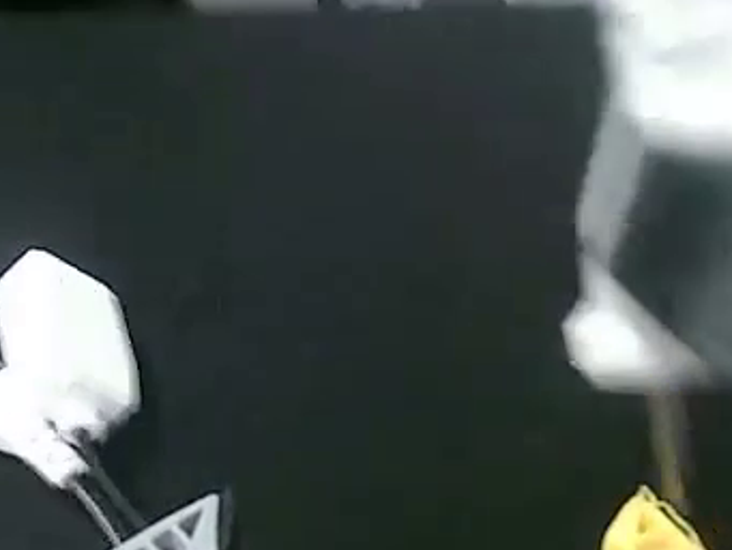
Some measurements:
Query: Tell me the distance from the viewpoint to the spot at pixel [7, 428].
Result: 24.6 cm.
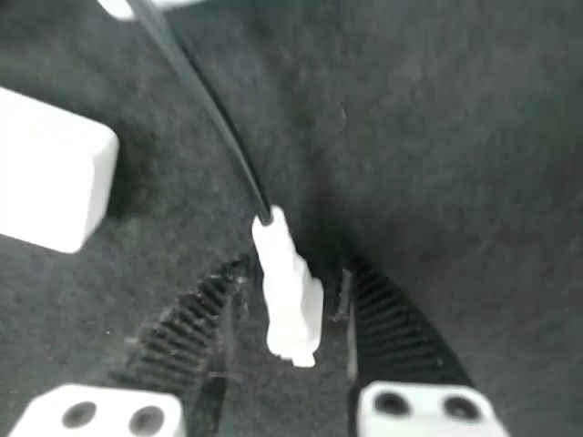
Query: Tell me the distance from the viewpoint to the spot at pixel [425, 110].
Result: 9.9 cm.
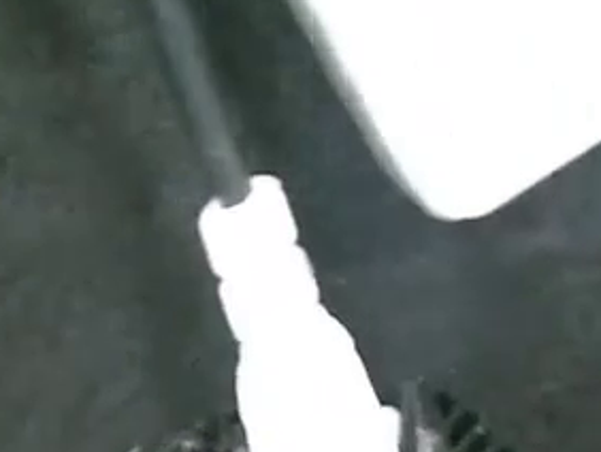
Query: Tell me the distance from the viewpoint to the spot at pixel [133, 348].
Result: 12.2 cm.
